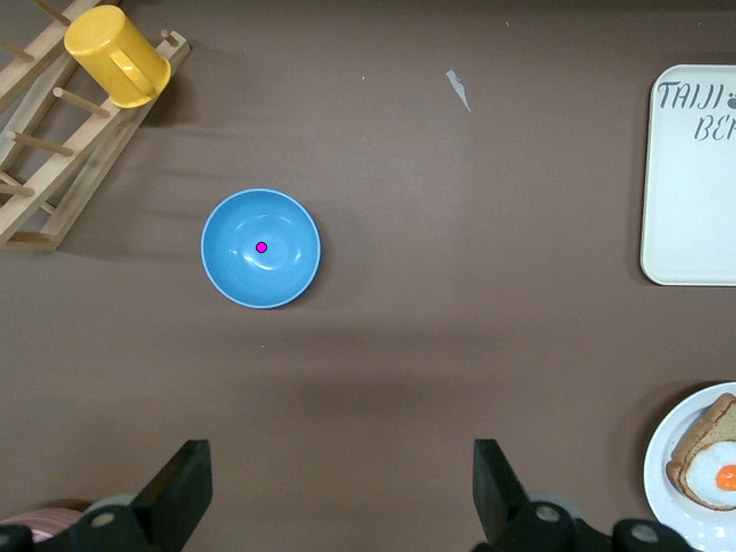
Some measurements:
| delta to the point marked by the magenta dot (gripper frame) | left: 5 inches, up: 3 inches and forward: 15 inches |
